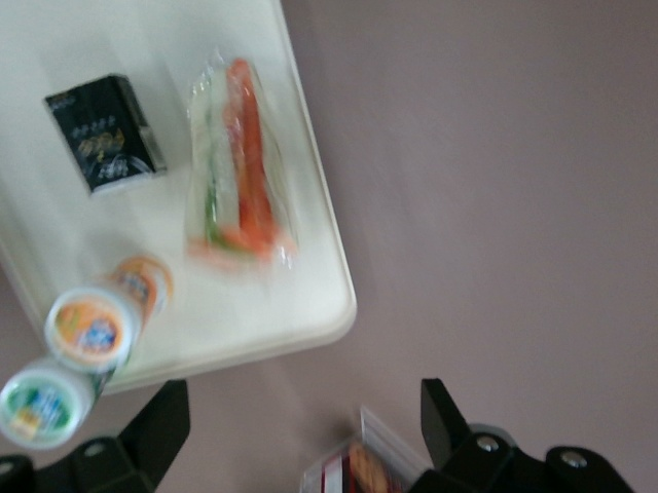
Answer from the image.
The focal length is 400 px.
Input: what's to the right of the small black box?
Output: A clear-wrapped item with orange, white and green strips is to the right of it.
Input: Camera-to-point @ (238, 165) range? Answer in mm. Roughly is fine. Write numbers in words.
Output: two hundred fifty-eight millimetres
Input: What distance is there between the tray @ (308, 298) and the surface at (555, 62)? Answer in mm. Roughly is fine. Write numbers in words.
Output: two hundred sixty-eight millimetres
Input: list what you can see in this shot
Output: A white tray, a small black box, a clear-wrapped food-like item, round containers with white-rimmed tops, a partly visible clear package and two black gripper fingers.
Input: Is it the case that the tray @ (308, 298) is closer to the camera than the small black box @ (103, 134)? Reply YES or NO.
Output: NO
Input: If I drew a straight line from the small black box @ (103, 134) to the point @ (238, 165), how long would it be? Answer in mm. Roughly is fine. Write numbers in words.
Output: one hundred three millimetres
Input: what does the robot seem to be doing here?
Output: Probably picking or sorting packaged items
